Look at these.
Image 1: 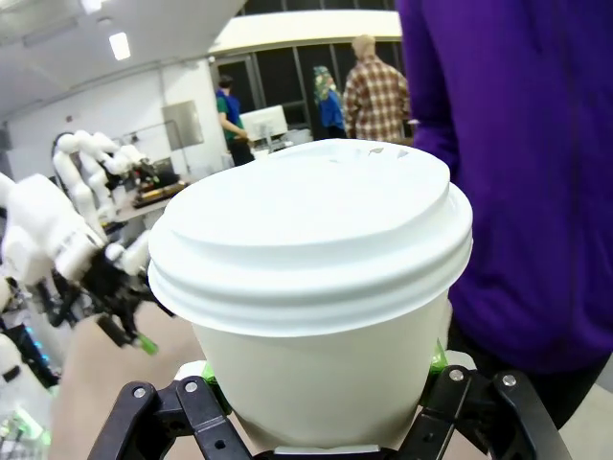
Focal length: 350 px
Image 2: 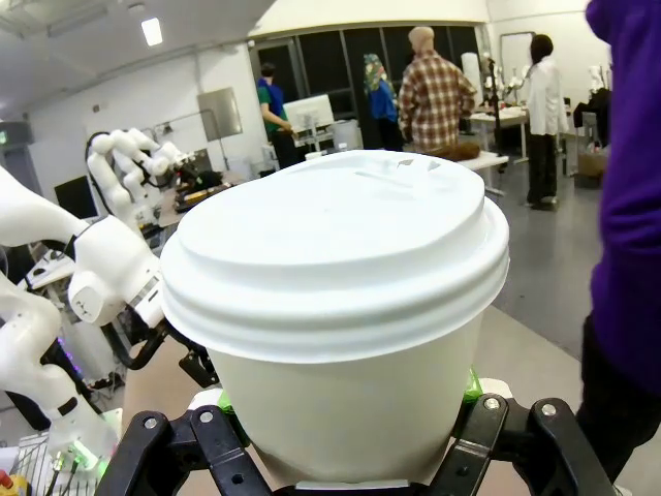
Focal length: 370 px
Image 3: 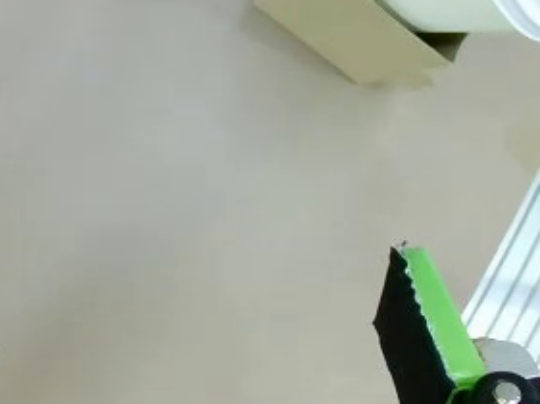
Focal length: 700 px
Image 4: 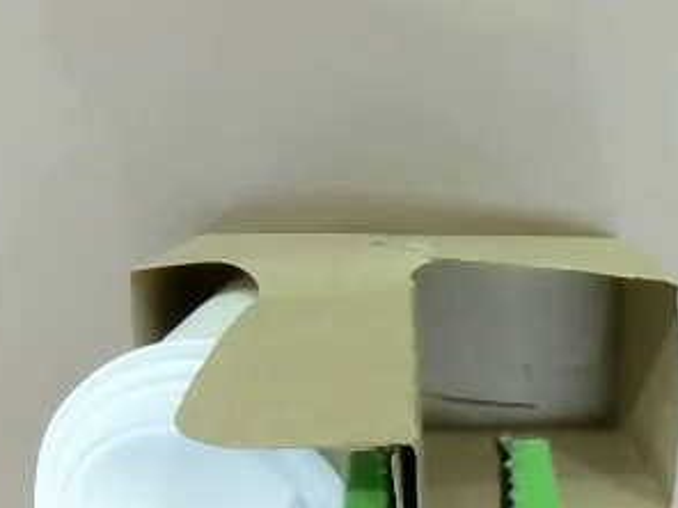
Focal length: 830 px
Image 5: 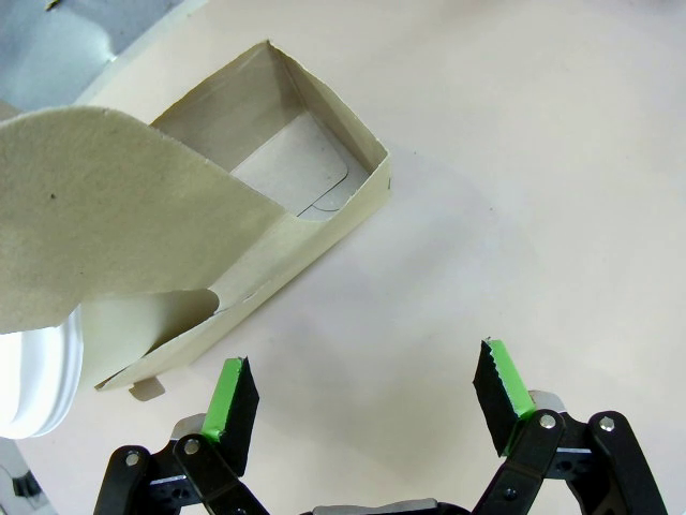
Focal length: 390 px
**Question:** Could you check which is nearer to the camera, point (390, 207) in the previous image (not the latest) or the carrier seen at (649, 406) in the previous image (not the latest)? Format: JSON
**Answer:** {"answer": "carrier seen at (649, 406) in the previous image (not the latest)"}

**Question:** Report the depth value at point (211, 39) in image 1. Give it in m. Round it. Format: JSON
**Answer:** {"answer_m": 4.7}

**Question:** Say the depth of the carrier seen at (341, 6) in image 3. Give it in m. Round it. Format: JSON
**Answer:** {"answer_m": 0.3}

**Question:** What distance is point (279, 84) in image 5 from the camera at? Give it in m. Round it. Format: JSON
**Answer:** {"answer_m": 0.2}

